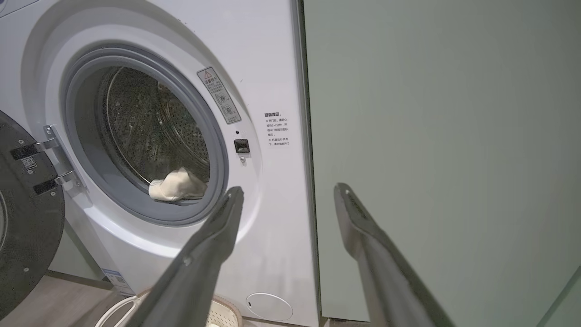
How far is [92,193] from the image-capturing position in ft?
1.582

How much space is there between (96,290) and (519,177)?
45.20 inches

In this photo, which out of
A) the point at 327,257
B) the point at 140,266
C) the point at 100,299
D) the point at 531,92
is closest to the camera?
the point at 531,92

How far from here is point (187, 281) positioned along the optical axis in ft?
0.198

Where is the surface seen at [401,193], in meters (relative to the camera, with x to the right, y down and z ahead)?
(0.162, 0.044, 0.315)

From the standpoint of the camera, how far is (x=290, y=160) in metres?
0.324

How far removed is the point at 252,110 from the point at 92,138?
0.378 metres

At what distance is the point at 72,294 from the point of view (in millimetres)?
729

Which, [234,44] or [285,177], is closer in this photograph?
[234,44]

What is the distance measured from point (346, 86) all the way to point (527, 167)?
0.846ft

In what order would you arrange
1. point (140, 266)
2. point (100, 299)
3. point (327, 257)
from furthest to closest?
point (100, 299) > point (140, 266) > point (327, 257)

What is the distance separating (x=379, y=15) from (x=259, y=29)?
13.2cm

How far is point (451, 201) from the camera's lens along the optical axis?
308 mm

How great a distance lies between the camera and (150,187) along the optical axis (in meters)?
0.507

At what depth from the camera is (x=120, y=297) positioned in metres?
0.694

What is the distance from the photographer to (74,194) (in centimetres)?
47.6

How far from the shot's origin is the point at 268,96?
28.8 cm

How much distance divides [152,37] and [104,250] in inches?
21.43

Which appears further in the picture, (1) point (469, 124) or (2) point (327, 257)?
(2) point (327, 257)

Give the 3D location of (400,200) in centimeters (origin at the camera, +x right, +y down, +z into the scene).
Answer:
(16.3, 5.6, 32.1)

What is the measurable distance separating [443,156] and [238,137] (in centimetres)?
28.6

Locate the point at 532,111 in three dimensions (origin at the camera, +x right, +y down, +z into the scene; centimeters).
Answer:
(28.3, -6.0, 24.1)
